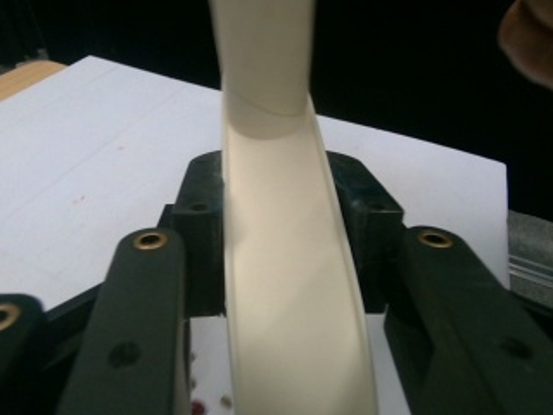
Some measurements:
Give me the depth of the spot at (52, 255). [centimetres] around 25 centimetres
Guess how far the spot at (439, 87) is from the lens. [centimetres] around 114 centimetres
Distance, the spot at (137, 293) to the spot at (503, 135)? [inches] around 53 inches
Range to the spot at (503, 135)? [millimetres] around 1184 millimetres
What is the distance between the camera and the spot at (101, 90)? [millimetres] around 420 millimetres
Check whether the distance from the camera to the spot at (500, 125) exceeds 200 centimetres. no
